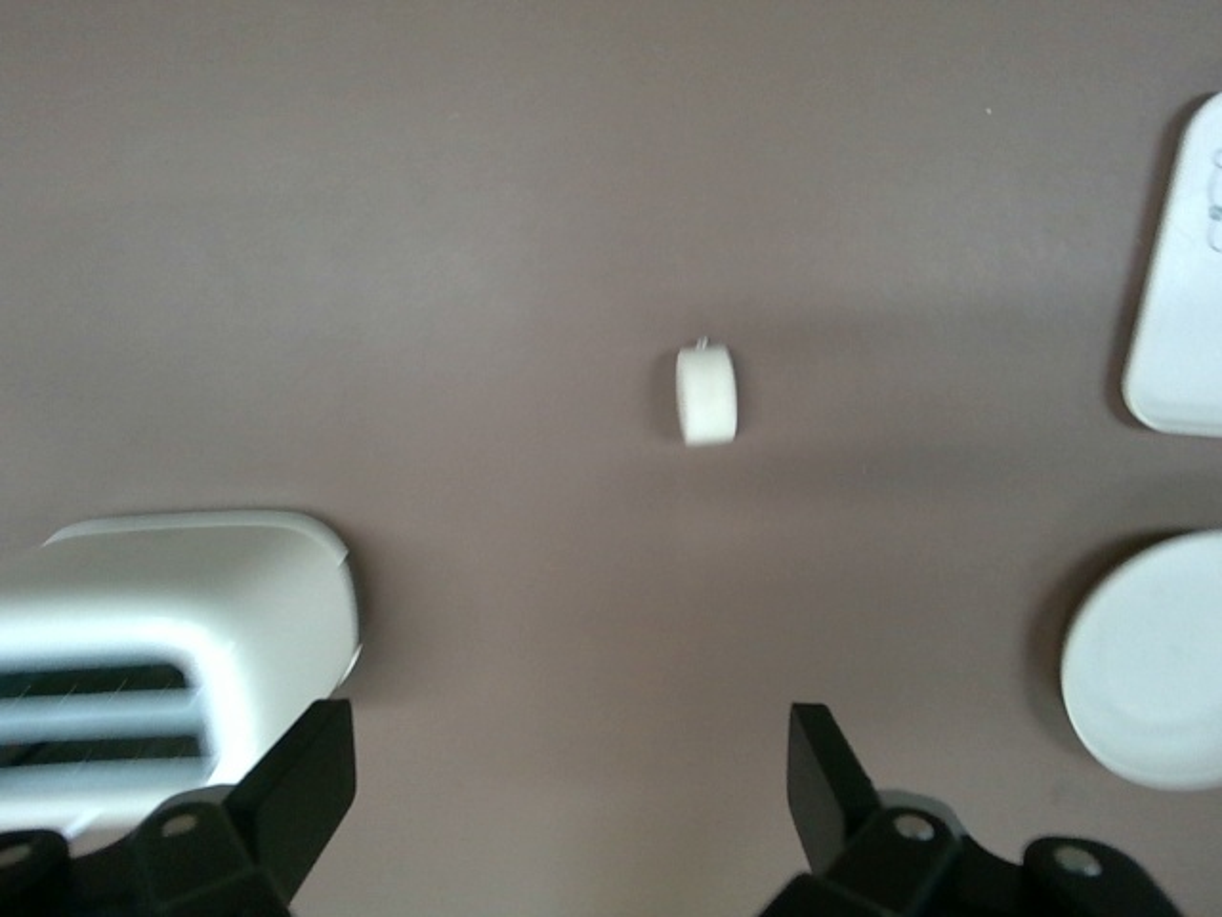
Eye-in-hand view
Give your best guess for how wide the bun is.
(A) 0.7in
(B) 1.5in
B
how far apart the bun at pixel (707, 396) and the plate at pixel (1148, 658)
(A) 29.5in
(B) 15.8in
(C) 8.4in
B
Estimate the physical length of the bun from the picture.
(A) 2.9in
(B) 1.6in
A
